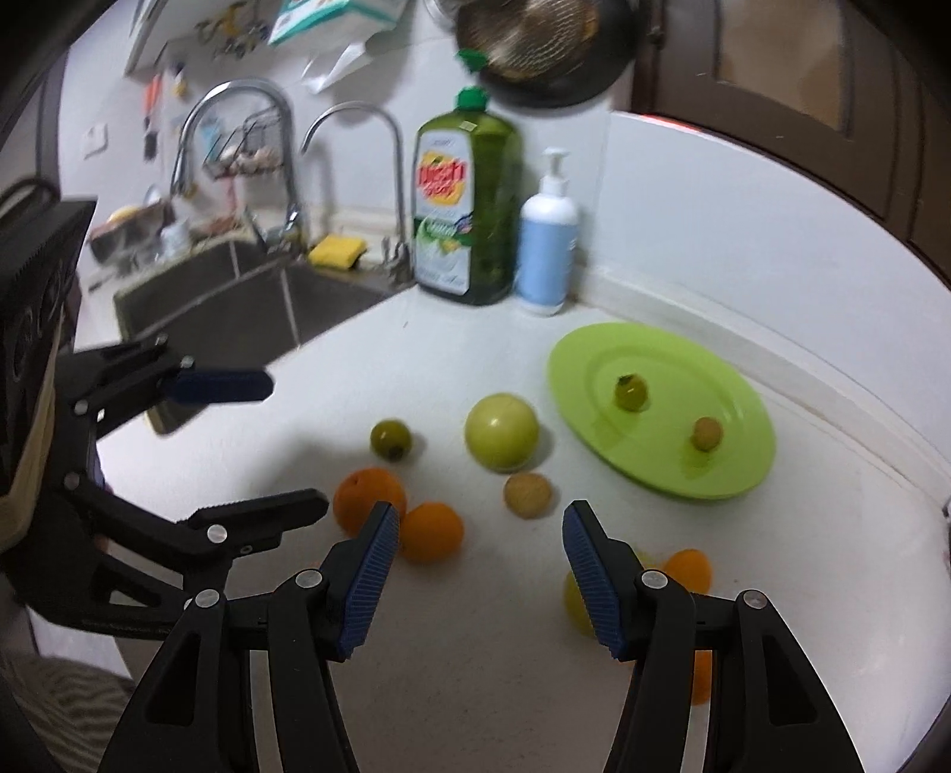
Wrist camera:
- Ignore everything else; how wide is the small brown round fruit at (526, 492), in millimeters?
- about 28 mm
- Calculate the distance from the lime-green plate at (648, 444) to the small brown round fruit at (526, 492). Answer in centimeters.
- about 11.8 cm
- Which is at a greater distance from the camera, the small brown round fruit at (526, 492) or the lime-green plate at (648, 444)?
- the lime-green plate
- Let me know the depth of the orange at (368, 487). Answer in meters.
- about 0.185 m
